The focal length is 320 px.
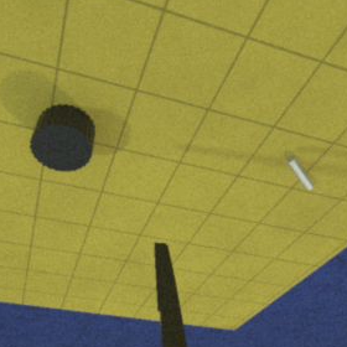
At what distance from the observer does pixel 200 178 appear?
0.23m

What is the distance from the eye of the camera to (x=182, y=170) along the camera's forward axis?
218 millimetres

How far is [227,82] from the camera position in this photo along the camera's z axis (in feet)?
0.57

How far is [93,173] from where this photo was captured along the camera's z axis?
212mm

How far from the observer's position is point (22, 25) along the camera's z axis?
141 mm

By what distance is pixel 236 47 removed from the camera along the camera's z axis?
0.16m

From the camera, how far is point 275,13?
152 millimetres
